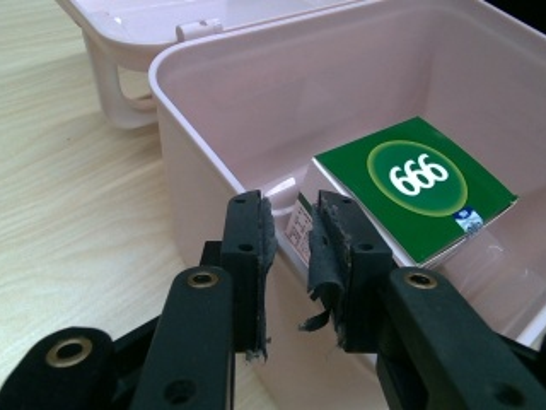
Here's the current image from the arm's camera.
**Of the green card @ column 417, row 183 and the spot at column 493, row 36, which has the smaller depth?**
The green card @ column 417, row 183

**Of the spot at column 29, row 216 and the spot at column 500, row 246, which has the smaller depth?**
The spot at column 29, row 216

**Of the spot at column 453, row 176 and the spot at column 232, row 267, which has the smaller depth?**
The spot at column 232, row 267

